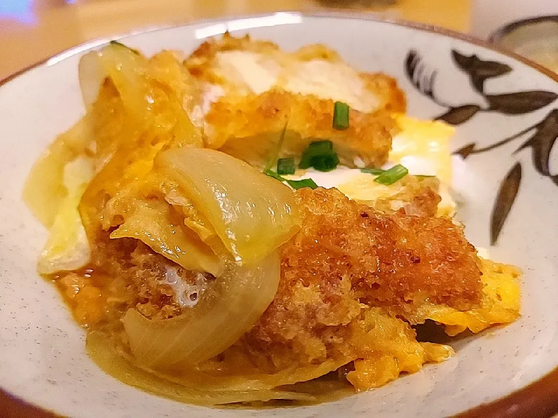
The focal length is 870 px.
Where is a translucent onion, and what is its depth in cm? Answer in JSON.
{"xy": [172, 388], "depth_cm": 21.3}
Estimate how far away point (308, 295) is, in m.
0.210
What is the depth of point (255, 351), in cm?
21.9
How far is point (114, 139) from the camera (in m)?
0.259
